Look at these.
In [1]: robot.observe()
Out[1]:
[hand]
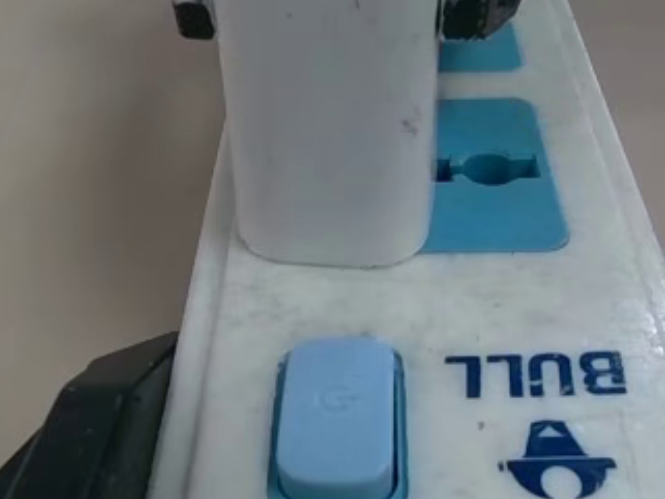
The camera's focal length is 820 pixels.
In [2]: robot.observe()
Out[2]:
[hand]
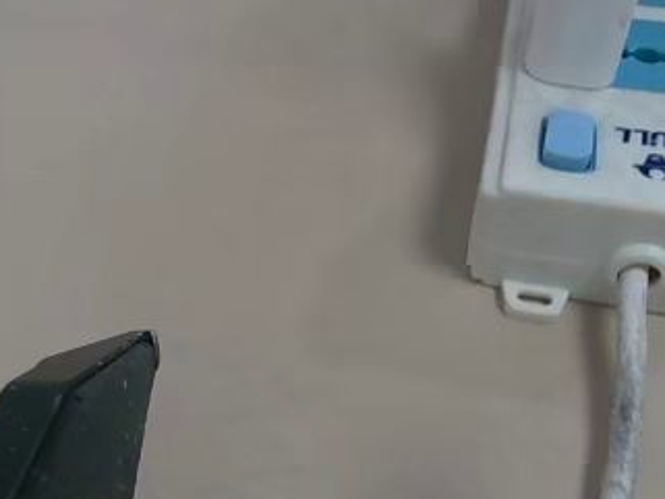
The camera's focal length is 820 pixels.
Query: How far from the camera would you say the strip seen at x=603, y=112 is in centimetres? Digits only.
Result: 18.1
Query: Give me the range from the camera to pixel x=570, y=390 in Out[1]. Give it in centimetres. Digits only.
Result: 8.4
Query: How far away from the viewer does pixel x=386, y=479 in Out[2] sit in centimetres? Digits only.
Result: 15.0
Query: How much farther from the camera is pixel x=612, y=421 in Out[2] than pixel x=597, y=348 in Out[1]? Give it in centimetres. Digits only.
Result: 7.1
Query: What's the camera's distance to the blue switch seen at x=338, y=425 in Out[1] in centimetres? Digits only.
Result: 7.8
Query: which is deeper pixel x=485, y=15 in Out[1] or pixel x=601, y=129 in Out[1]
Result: pixel x=601, y=129 in Out[1]
